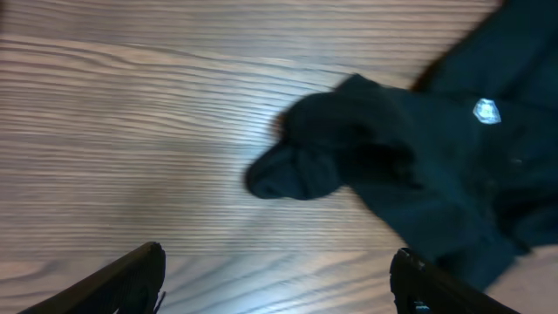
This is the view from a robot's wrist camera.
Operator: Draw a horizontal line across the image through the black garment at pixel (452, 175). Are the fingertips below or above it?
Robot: below
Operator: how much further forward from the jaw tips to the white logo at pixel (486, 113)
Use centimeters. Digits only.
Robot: 17.4
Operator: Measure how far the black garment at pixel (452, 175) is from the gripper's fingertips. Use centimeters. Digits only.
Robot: 21.5
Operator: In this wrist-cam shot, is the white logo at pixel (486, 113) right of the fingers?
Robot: yes
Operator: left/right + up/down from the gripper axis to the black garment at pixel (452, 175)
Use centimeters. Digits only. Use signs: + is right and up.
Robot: (15.1, -5.0)
